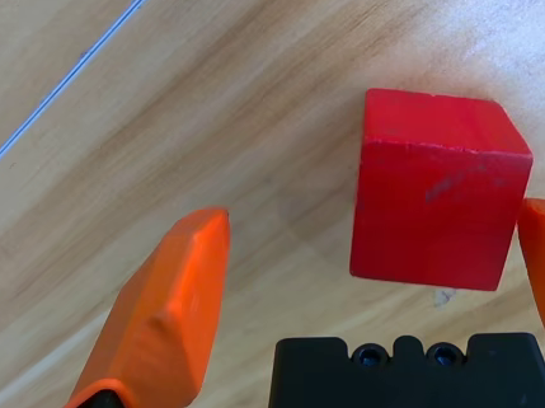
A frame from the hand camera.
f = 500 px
At what distance from the camera does the red cube appear?

roughly 4.6in

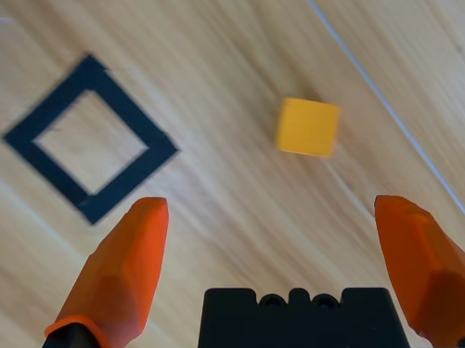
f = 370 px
At what distance from the camera does the square at [89, 76] appear?

roughly 11.1in

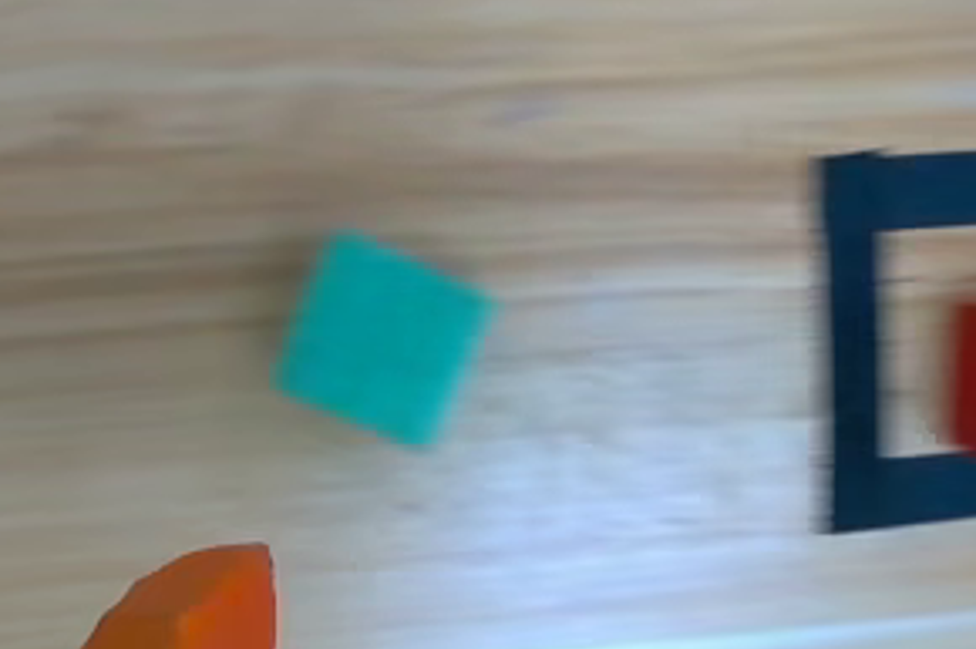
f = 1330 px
At what distance from the camera does the teal-green cube appear?

roughly 12.0in

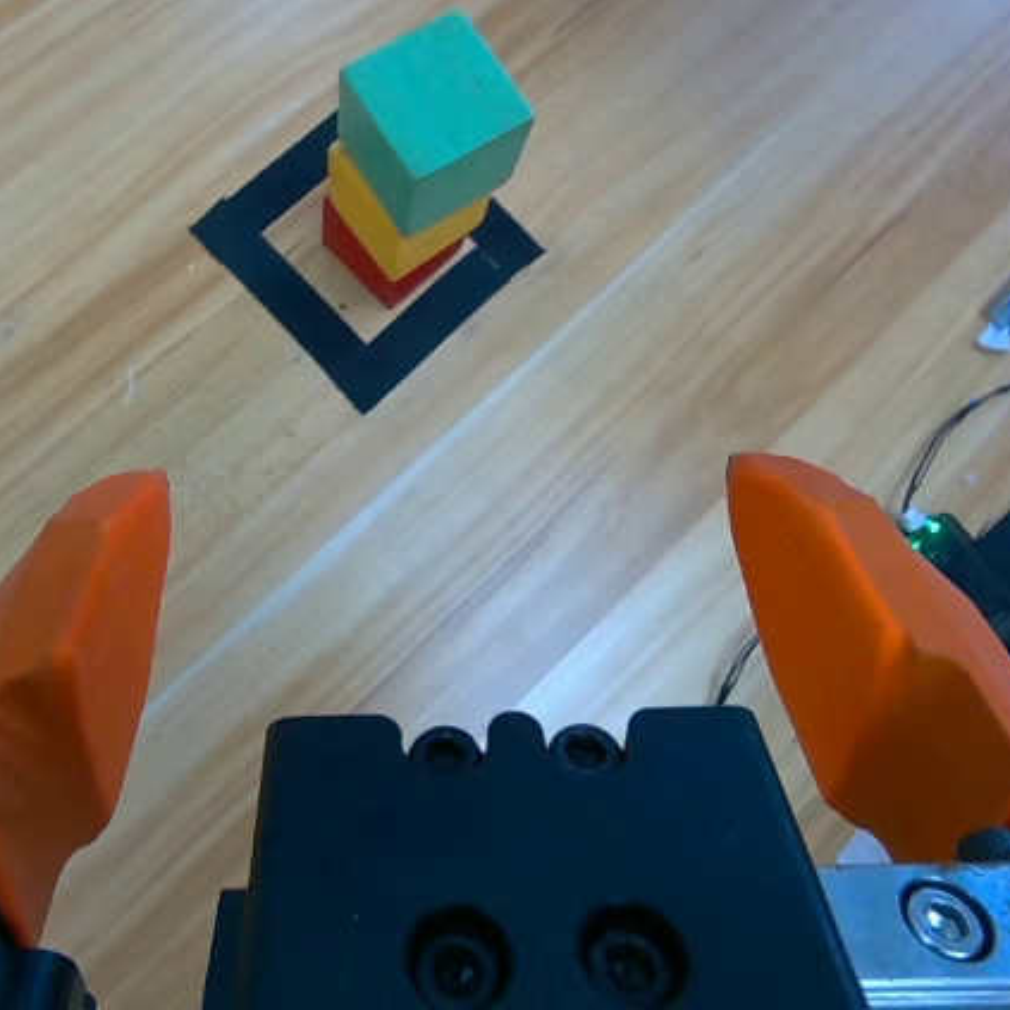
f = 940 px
At what distance from the camera does the yellow cube at [399, 251] appear?

roughly 12.3in

